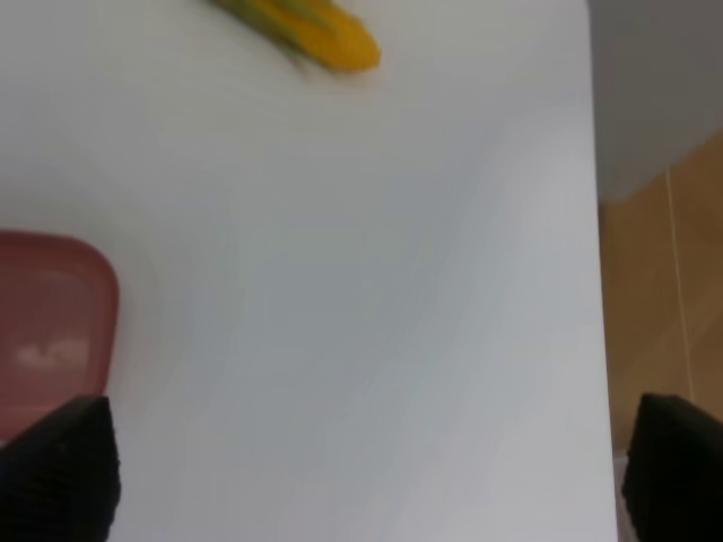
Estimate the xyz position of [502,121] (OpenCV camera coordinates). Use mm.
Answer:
(115, -124, 549)

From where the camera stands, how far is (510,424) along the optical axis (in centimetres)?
48.5

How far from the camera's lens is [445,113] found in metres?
0.543

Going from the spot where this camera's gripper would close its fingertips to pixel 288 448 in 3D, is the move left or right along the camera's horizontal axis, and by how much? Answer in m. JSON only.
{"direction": "left", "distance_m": 0.052}

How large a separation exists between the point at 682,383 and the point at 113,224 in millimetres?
1176

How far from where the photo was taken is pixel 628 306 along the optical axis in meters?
1.353

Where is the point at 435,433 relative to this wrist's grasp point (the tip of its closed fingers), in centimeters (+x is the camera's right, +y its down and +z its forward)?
(4.9, 7.9, 35.6)

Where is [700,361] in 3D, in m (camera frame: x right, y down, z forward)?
(0.663, 0.168, 1.333)

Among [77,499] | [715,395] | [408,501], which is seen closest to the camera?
[77,499]

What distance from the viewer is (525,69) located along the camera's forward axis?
0.565 m

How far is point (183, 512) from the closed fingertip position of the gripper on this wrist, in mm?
361

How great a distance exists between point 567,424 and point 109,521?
1.397 feet

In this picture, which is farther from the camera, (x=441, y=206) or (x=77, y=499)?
(x=441, y=206)

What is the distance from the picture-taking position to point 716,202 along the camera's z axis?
4.686ft

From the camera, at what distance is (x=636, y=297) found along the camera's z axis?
1.360 meters

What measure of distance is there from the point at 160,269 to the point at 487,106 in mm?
285

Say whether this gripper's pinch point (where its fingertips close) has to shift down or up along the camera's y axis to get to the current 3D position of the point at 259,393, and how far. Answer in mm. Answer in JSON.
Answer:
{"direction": "down", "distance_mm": 50}

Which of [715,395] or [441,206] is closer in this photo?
[441,206]

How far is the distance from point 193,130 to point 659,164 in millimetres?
905

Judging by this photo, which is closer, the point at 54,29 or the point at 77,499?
the point at 77,499

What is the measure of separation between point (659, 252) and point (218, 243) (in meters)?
1.146

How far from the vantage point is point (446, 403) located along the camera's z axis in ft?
1.584

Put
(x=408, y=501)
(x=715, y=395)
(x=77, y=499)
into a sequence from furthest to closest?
(x=715, y=395) → (x=408, y=501) → (x=77, y=499)

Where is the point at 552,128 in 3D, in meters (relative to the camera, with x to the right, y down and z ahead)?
(0.157, -0.119, 0.554)

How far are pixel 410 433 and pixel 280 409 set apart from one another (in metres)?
0.092

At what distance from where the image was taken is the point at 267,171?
508 millimetres

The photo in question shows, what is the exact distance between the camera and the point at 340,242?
0.502 metres
